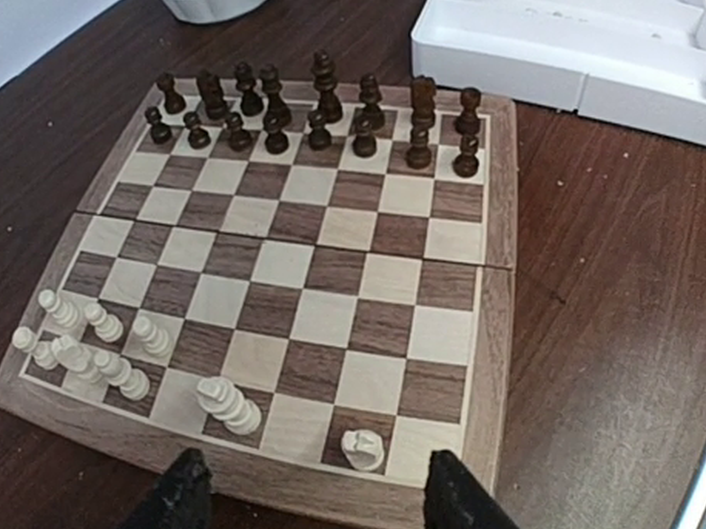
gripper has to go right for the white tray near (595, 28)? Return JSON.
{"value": true}
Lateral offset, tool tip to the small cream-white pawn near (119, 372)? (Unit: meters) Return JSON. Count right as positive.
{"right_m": -0.096}
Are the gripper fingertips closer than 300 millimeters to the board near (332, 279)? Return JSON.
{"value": true}
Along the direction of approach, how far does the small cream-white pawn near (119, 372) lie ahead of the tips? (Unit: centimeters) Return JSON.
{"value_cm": 11.3}
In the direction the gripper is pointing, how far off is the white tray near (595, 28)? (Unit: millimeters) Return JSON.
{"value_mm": 343}
